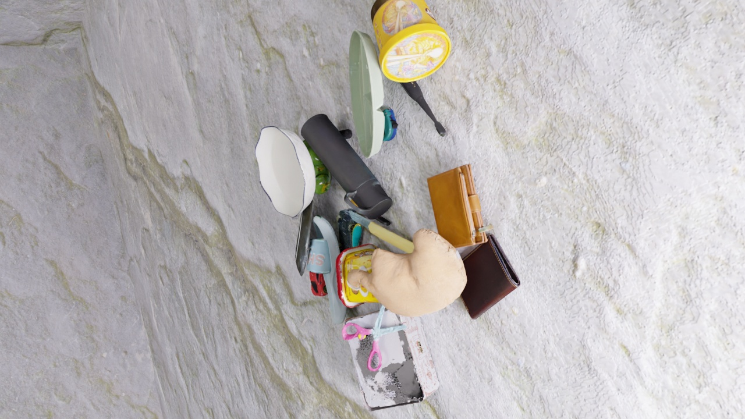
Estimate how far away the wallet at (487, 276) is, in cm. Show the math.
Opposite edges: (461, 296), (508, 260)
Actual size across the line of sight: about 9.7 cm
Size in the image = sqrt((508 - 461)^2 + (296 - 260)^2) = 59 px
Focal length: about 530 px
Depth = focal length * actual size / size in the image = 530 * 9.7 / 59 = 87.1 cm
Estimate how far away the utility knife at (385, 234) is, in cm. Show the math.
Opposite edges: (348, 213), (414, 249)
Actual size across the line of sight: about 14.4 cm
Size in the image = sqrt((414 - 348)^2 + (249 - 213)^2) = 75 px
Depth = focal length * actual size / size in the image = 530 * 14.4 / 75 = 101.8 cm
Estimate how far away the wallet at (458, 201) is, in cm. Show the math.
Opposite edges: (445, 171), (469, 246)
Actual size across the line of sight: about 13.0 cm
Size in the image = sqrt((469 - 445)^2 + (246 - 171)^2) = 79 px
Depth = focal length * actual size / size in the image = 530 * 13.0 / 79 = 87.2 cm
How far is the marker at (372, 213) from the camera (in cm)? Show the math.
Opposite edges: (348, 201), (392, 202)
Actual size across the line of sight: about 8.9 cm
Size in the image = sqrt((392 - 348)^2 + (202 - 201)^2) = 44 px
Depth = focal length * actual size / size in the image = 530 * 8.9 / 44 = 107.2 cm
